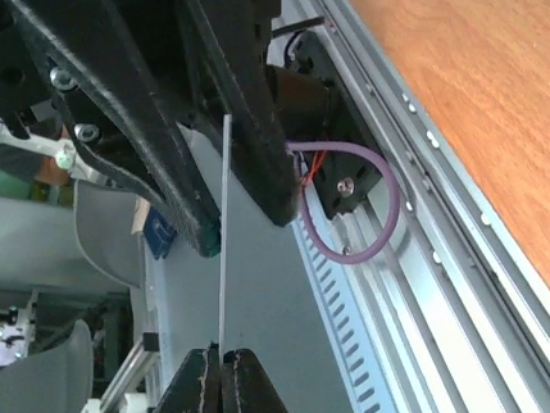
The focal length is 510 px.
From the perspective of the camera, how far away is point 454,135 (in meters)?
0.335

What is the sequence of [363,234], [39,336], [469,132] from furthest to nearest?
[39,336] > [363,234] > [469,132]

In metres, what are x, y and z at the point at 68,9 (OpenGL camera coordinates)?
(-0.047, 0.045, -0.110)

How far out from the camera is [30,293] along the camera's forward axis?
324.3cm

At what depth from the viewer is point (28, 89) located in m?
0.150

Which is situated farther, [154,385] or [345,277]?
[154,385]

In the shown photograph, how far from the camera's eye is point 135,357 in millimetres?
760

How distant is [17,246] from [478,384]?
3.169m

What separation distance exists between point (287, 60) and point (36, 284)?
3212 mm

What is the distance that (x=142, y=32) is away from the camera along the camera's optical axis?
143mm

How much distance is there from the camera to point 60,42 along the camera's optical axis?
108mm

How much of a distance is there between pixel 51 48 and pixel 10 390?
1.780m

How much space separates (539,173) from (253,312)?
0.319 meters

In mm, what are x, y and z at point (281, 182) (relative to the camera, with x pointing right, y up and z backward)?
(1, 5, -109)

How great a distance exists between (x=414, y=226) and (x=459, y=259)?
4.4cm

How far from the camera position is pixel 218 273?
60.7 cm

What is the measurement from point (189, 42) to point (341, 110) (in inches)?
11.80

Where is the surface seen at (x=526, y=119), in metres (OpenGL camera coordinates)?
(0.138, 0.048, -0.292)

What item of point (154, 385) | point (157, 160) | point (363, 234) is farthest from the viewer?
point (154, 385)

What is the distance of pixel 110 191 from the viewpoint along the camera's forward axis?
3.468 feet

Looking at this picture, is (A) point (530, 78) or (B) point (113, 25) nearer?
(B) point (113, 25)

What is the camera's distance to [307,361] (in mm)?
431

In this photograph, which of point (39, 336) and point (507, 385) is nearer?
point (507, 385)
